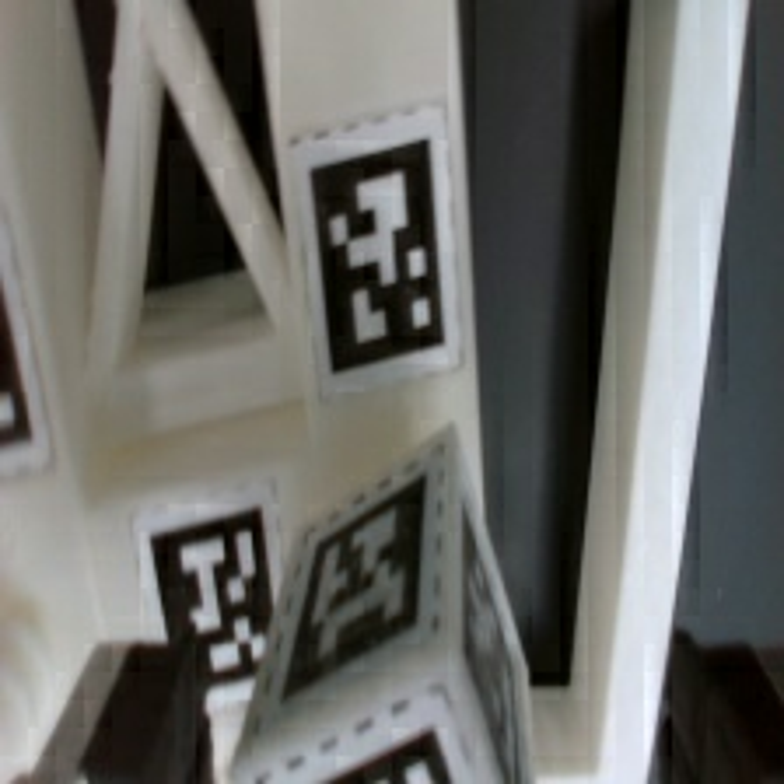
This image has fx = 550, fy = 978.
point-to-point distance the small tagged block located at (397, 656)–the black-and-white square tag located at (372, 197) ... 1.8 inches
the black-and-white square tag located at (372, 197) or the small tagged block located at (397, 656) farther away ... The black-and-white square tag
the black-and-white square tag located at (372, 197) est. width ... 1.0 inches
